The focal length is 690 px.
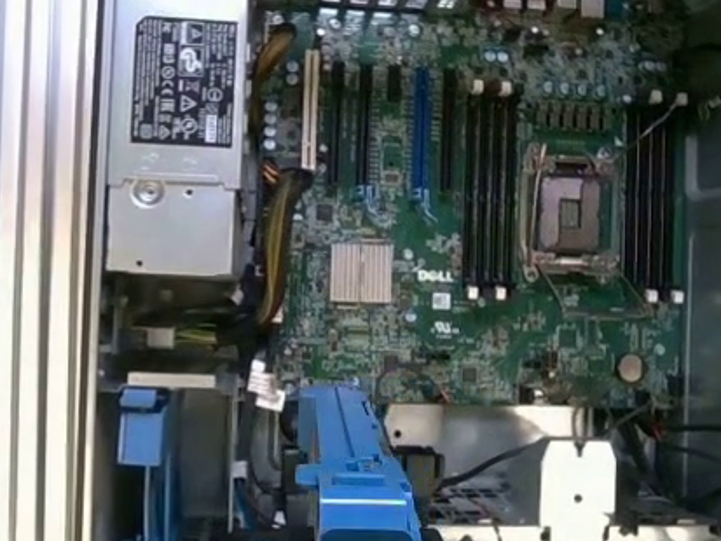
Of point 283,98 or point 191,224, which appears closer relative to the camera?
point 191,224

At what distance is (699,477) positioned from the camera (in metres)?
0.512

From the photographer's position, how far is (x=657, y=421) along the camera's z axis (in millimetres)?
529

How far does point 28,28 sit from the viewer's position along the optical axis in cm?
48.9

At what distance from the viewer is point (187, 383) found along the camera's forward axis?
344 millimetres

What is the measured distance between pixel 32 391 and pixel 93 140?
0.242 meters

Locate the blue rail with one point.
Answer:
(363,503)

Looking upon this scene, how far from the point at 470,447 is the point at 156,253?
0.293 m

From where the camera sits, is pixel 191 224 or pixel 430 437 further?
pixel 430 437

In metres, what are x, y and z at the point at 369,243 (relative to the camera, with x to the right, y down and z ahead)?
(0.005, -0.019, 0.496)

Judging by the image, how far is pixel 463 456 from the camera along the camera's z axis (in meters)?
0.516

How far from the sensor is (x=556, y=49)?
1.734 feet

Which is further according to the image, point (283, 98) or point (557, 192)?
point (557, 192)

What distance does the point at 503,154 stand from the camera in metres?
0.517

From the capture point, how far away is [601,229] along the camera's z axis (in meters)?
0.527

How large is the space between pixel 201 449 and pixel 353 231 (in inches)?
7.41

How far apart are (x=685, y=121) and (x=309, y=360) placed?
336 mm

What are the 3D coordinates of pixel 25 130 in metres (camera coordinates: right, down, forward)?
(-0.246, -0.103, 0.487)
